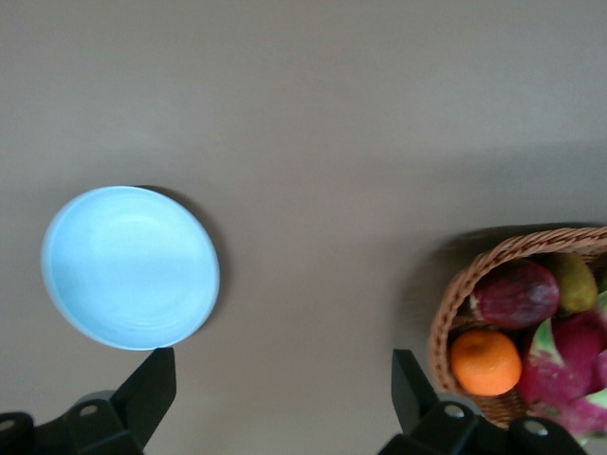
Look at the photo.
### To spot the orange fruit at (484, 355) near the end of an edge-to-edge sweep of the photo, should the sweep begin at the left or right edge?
left

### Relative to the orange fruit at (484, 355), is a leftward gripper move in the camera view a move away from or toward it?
away from

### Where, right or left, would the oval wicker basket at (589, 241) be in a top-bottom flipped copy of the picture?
right

